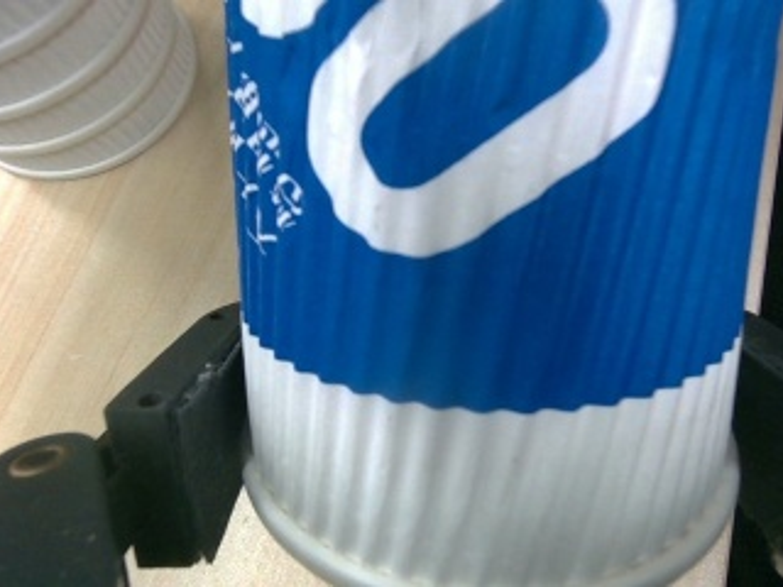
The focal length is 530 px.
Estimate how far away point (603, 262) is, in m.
0.047
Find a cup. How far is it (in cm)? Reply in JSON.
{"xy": [497, 150], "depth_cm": 4.4}
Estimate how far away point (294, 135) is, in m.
0.049
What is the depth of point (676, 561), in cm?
6.1
